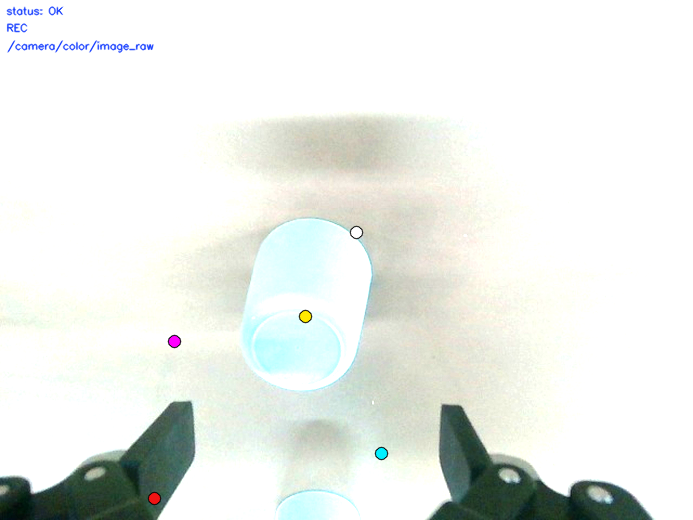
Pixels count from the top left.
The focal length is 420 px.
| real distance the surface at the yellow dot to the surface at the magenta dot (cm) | 15.4 |
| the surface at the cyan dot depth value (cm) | 34.5 |
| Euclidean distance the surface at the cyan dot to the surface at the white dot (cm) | 19.5 |
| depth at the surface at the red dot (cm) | 11.9 |
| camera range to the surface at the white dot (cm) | 26.5 |
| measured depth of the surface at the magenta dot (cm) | 30.0 |
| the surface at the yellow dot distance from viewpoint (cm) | 19.3 |
